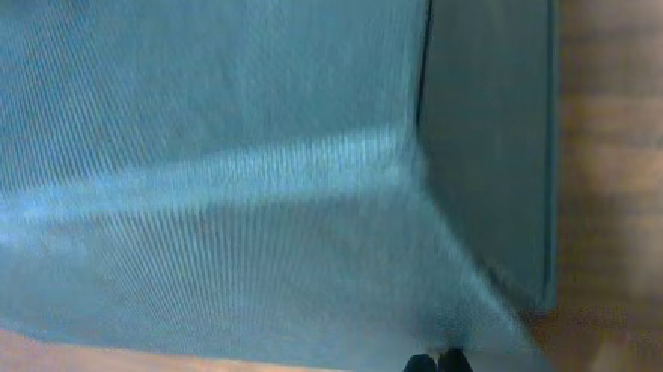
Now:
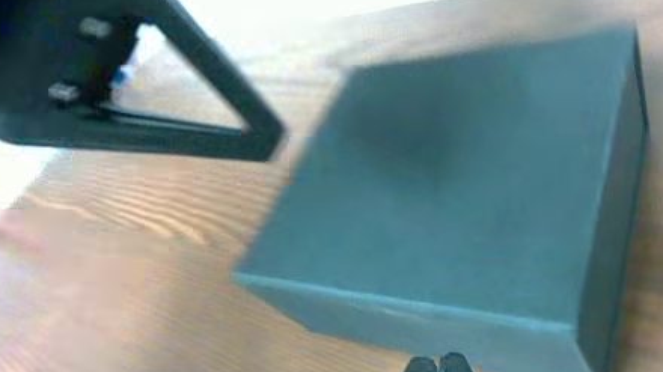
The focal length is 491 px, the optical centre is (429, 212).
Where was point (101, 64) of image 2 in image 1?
moved
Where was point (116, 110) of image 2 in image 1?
moved
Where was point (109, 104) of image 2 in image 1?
out of view
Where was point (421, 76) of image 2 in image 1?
out of view
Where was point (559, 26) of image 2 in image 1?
out of view
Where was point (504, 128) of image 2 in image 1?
out of view
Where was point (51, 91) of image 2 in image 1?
out of view
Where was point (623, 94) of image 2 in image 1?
out of view
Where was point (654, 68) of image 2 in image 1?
out of view
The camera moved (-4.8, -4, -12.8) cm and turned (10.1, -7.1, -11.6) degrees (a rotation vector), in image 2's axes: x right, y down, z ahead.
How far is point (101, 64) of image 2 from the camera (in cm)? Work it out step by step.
In image 1: it moved, so can't triangulate
Depth ≈ 15.7 cm
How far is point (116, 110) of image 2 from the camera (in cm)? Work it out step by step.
In image 1: it moved, so can't triangulate
Depth ≈ 15.9 cm
